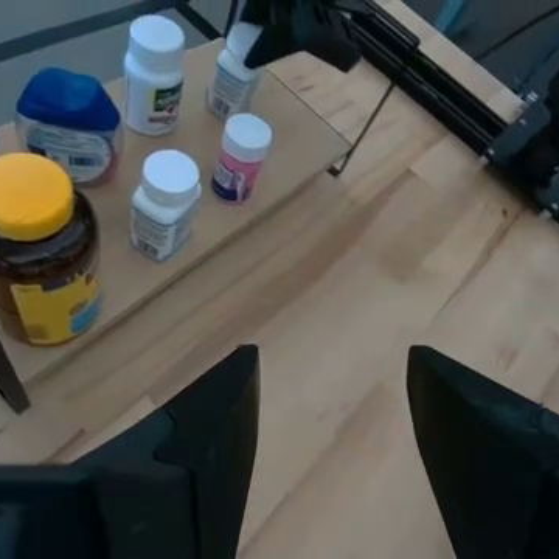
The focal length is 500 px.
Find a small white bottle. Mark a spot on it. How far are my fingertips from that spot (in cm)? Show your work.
Where the fingertips would meet: at (338, 372), depth ≈ 11.0 cm
Small white bottle: at (156, 48), depth ≈ 39.9 cm
Forward = object depth - fingertip depth = 39.9 - 11.0 = 28.9 cm
Right of the fingertips ≈ -11.9 cm
Down from the fingertips ≈ -20.7 cm
Distance = sqrt(forward^2 + right^2 + down^2) = sqrt(28.9^2 + (-11.9)^2 + (-20.7)^2) = 37.5 cm
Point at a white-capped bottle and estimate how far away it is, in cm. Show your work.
Pixel: (235, 84)
Edge pixels: (218, 65), (258, 77)
Size in the image = sqrt((258 - 218)^2 + (77 - 65)^2) = 42 px
Real size ≈ 3.8 cm
Distance = focal length * real size / size in the image = 500 * 3.8 / 42 = 45.2 cm
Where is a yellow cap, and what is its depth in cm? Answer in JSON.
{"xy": [20, 184], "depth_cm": 25.7}
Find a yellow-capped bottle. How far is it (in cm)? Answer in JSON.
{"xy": [28, 218], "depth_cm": 25.2}
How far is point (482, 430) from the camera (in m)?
0.074
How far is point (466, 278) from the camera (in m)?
0.571
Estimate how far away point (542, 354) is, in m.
0.553
